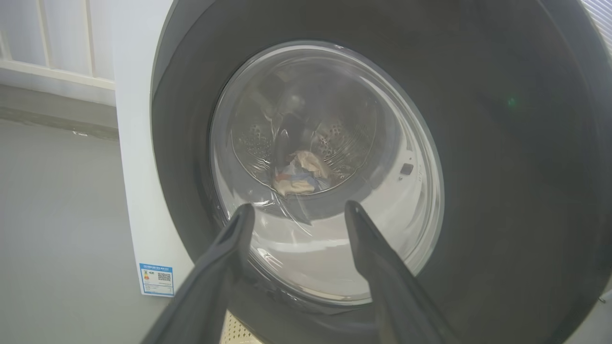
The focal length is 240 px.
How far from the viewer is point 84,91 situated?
96.5 cm

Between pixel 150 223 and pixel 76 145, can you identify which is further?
pixel 76 145

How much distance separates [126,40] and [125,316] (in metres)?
0.542

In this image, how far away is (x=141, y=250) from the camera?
17.36 inches

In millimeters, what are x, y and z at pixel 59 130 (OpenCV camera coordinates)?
(-1025, -162, 924)

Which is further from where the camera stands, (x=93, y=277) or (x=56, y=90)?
(x=56, y=90)

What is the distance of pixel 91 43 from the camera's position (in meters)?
0.816

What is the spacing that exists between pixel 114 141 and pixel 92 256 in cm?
58.2

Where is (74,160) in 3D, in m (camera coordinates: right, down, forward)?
(-0.836, -0.029, 0.813)

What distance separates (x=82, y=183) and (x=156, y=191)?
0.612m

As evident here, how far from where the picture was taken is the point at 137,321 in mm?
478

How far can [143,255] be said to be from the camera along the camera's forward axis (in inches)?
17.64

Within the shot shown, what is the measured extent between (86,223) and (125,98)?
22.26 inches

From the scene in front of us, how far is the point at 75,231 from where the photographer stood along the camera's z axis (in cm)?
60.8

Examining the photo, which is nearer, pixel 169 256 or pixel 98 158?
pixel 169 256

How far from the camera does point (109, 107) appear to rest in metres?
1.019

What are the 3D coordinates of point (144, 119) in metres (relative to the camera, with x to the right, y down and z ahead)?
(-0.221, -0.068, 0.315)

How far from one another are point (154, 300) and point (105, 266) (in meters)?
0.159

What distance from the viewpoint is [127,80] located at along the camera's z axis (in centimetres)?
28.9

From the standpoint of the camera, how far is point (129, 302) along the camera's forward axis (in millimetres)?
506

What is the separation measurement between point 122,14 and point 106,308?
0.573 meters
